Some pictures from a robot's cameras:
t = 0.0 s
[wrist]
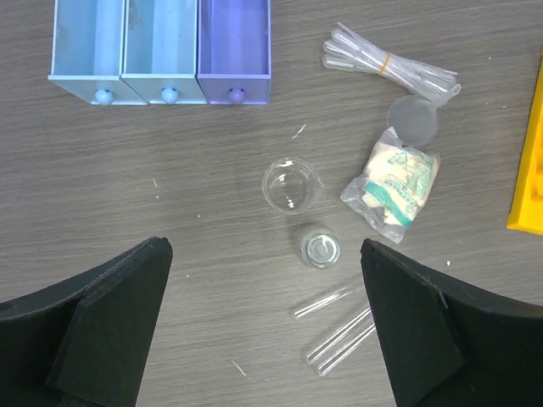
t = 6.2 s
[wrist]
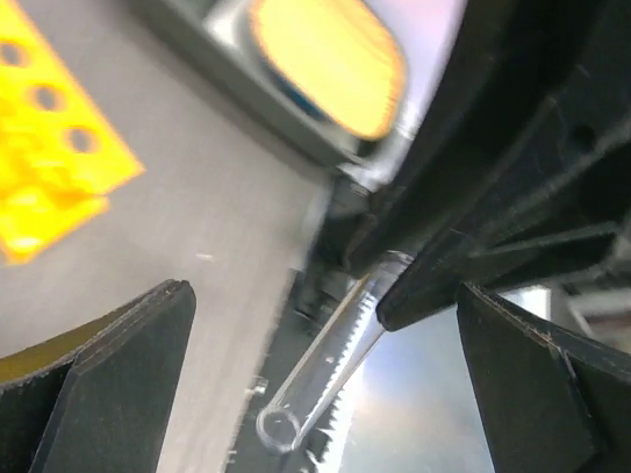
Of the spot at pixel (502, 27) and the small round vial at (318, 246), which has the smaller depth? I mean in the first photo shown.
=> The small round vial at (318, 246), by the look of it.
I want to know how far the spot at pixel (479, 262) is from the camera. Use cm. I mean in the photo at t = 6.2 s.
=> About 14.0 cm from the camera.
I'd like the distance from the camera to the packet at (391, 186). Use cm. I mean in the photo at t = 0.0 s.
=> Around 37.7 cm.
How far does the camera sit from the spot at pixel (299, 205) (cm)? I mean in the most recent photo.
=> 52.8 cm.
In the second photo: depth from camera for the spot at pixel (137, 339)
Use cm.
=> The depth is 10.7 cm.
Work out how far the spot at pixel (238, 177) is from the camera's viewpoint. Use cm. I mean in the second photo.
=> That's 48.1 cm.
